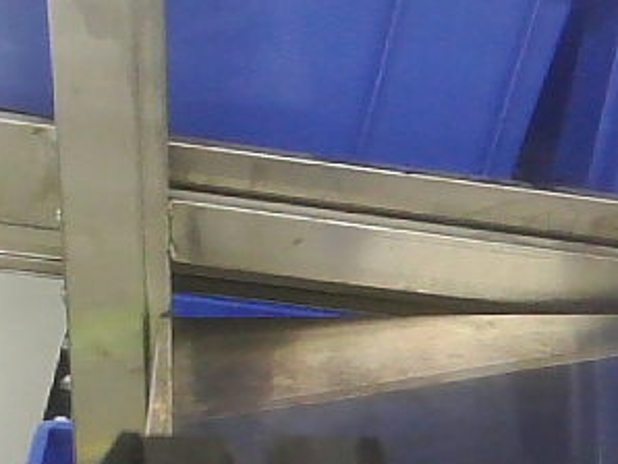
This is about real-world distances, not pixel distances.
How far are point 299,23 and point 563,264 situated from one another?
0.233m

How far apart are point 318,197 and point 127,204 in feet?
0.426

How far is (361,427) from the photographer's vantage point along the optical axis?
476 mm

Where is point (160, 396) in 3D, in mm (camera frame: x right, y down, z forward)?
(-70, 78, 482)

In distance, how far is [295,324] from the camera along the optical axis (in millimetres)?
603

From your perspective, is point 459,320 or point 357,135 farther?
point 357,135

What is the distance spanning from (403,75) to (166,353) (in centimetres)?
30.3

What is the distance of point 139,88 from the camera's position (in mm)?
573

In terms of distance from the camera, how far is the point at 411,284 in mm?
640

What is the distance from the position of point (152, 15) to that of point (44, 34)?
0.370ft

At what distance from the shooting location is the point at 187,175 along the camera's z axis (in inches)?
24.92

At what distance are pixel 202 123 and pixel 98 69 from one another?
148 mm

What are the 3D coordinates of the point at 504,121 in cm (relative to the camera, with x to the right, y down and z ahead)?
(13.9, -7.9, 75.8)

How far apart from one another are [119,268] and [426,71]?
0.889 feet

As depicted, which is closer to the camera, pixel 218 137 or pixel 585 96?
pixel 218 137

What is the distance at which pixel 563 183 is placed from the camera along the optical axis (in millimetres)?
785

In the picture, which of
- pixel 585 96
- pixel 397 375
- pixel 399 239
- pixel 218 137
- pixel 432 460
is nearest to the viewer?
pixel 432 460

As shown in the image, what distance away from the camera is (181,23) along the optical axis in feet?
2.245

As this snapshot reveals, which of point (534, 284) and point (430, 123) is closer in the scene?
point (534, 284)

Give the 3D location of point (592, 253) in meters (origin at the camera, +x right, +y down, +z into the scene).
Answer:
(0.177, 0.014, 0.667)

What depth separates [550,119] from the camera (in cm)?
80.1

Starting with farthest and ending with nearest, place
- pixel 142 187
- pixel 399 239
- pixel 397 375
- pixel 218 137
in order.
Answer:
pixel 218 137 > pixel 399 239 > pixel 142 187 > pixel 397 375

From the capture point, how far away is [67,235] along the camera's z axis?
1.912ft
